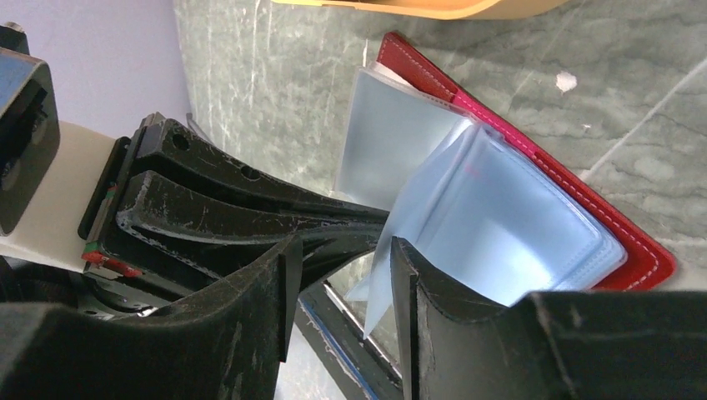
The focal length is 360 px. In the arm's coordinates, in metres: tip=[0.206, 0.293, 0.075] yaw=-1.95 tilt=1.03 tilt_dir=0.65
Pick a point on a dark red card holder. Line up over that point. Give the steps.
Dark red card holder: at (646, 270)
Spot straight below the gripper: (439, 211)
Error right in the picture ≈ 0.083 m
Error up in the picture ≈ 0.008 m, after correcting for the viewing angle (in raw pixels, the point is below the landing spot)
Picture right, in the arm's axes = (cos(yaw), sin(yaw)) = (cos(-1.95), sin(-1.95)) = (-0.370, -0.929)
Picture up, in the arm's axes = (-sin(yaw), cos(yaw)) = (0.929, -0.370)
Move = error right × picture right + error up × picture up = 0.083 × (-0.370, -0.929) + 0.008 × (0.929, -0.370) = (-0.023, -0.080) m
Goal = tip + move = (0.206, 0.293) + (-0.023, -0.080) = (0.183, 0.213) m
Length of the move = √((-0.023)² + (-0.080)²) = 0.083 m
Lined up before the move (within 0.02 m)? 0.083 ≥ 0.02, so no
